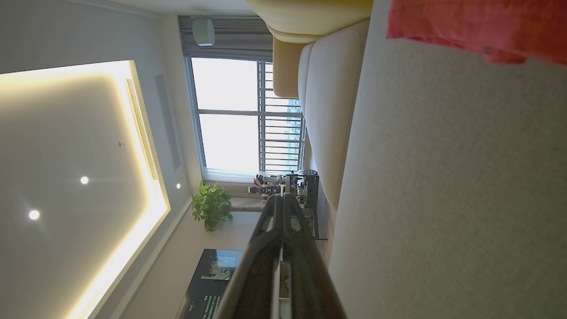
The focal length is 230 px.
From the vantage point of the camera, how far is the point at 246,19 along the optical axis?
3.134 m

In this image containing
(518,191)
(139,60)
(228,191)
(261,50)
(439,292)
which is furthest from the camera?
(228,191)

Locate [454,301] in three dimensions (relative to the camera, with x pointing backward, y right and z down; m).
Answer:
(-0.172, 0.128, 0.106)

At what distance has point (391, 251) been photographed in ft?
0.858

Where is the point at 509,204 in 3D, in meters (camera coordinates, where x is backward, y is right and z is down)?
(-0.128, 0.125, 0.025)

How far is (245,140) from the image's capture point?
13.433 feet

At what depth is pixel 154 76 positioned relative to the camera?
3.063m

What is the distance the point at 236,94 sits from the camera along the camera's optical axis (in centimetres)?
373.4

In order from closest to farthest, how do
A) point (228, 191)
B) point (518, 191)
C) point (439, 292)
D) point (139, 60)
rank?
point (518, 191), point (439, 292), point (139, 60), point (228, 191)

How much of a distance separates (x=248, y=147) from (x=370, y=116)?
3909mm

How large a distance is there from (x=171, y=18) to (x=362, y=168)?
146.04 inches

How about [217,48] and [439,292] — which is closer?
[439,292]

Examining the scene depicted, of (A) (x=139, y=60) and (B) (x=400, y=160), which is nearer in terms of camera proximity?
(B) (x=400, y=160)

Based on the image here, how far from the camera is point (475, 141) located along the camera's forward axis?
0.148 meters

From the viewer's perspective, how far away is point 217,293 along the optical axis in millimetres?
2560

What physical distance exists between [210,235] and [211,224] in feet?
0.569

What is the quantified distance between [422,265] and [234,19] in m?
3.619

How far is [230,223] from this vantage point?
138.00 inches

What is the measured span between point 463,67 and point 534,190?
0.086 metres

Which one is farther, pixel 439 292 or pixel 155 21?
pixel 155 21

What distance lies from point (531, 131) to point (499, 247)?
0.069 metres

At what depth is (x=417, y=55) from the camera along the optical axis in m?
0.205

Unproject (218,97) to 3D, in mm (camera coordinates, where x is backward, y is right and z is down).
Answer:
(-3754, -1047, -994)
